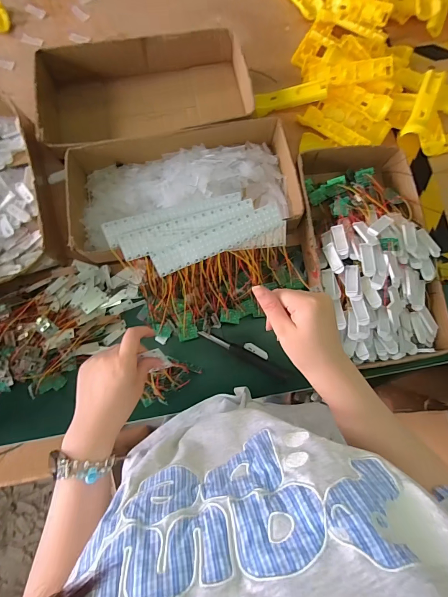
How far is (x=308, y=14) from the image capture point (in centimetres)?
76.9

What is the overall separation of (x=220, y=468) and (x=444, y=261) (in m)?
0.660

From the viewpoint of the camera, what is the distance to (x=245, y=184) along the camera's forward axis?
0.653 meters

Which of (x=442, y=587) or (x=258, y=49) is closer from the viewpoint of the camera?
(x=442, y=587)

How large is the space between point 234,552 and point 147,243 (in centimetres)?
46.7

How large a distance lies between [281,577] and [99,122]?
2.762ft

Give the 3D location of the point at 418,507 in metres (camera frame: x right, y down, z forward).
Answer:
(0.122, 0.131, 0.205)

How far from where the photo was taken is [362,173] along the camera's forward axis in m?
0.656

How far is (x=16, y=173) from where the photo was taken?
2.255ft

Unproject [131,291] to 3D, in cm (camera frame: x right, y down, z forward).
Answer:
(-18.5, -1.4, 65.3)

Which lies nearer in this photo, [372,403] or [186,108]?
[372,403]

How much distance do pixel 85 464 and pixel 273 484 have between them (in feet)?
0.655

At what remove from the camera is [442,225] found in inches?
27.43

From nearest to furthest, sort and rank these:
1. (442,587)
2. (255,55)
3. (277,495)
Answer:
1. (442,587)
2. (277,495)
3. (255,55)

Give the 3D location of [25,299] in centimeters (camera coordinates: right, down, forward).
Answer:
(-37.1, 0.2, 61.5)

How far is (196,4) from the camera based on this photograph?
777 millimetres

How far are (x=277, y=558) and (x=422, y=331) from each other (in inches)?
21.35

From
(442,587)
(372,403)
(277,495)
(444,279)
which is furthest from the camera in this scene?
(444,279)

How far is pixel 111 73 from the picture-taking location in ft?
2.318

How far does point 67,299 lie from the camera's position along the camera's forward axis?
0.617 m

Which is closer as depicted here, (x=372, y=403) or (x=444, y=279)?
(x=372, y=403)

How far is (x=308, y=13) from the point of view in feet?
2.521

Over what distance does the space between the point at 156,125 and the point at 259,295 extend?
0.566m
